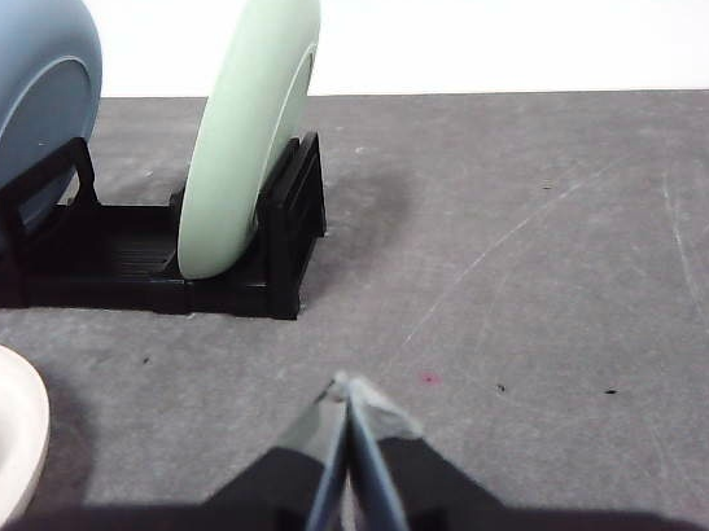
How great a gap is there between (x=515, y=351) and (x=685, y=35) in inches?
21.16

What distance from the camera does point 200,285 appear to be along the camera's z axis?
35.2 centimetres

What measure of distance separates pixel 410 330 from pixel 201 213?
136 mm

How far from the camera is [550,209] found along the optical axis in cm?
45.6

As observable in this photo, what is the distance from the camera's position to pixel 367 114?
2.219 ft

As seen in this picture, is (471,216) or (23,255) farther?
(471,216)

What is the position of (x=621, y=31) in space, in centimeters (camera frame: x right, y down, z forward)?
(30.0, -26.3, 67.0)

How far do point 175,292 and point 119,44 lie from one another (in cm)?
53.4

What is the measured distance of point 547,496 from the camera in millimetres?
241

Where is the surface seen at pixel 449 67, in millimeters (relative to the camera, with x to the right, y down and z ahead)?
(115, -240, 719)

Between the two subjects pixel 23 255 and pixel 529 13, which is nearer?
pixel 23 255

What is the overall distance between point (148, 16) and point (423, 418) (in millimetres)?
658

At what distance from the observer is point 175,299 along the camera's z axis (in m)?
0.358

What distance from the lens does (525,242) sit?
41.6cm

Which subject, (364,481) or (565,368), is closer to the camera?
(364,481)

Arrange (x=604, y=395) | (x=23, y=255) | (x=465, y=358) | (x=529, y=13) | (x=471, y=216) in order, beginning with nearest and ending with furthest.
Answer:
(x=604, y=395) < (x=465, y=358) < (x=23, y=255) < (x=471, y=216) < (x=529, y=13)

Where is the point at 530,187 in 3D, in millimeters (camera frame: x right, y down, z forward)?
(147, -65, 490)

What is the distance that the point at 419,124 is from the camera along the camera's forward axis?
25.07 inches

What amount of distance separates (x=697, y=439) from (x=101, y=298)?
335mm

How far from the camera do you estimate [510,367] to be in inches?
12.12

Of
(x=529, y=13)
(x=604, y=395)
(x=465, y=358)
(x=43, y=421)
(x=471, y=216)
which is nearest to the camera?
(x=43, y=421)

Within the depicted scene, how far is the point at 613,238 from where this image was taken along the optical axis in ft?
1.353

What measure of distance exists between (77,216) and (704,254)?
440 millimetres
